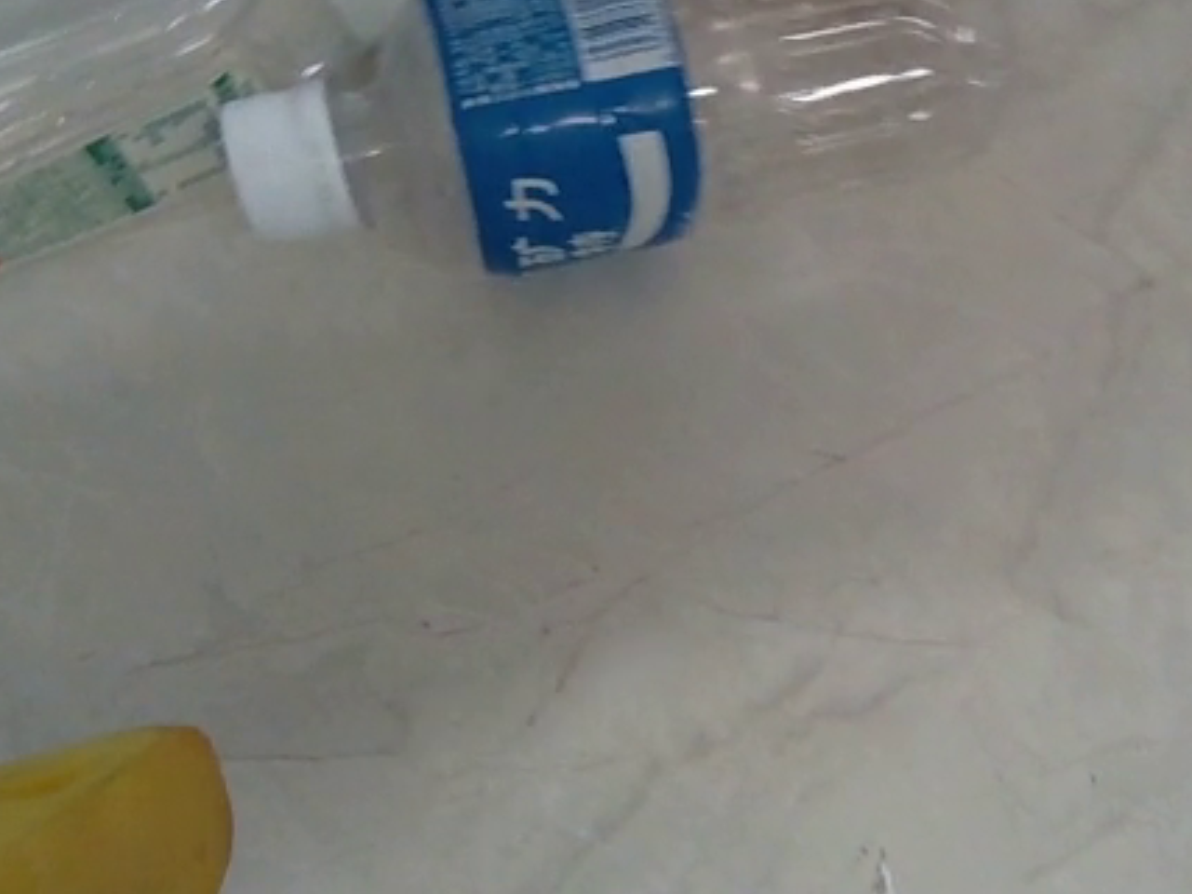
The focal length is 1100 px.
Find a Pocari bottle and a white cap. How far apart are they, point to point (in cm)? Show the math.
Pocari bottle: at (545, 115), depth ≈ 20.4 cm
White cap: at (280, 138), depth ≈ 21.0 cm
Offset in the image plane ≈ 5.2 cm
Depth offset = 21.0 - 20.4 = 0.6 cm
Distance = √(offset in the image plane² + depth offset²) = √(5.2² + 0.6²) = 5.2 cm
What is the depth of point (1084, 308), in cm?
27.7
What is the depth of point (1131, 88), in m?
0.301
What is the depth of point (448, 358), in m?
0.249
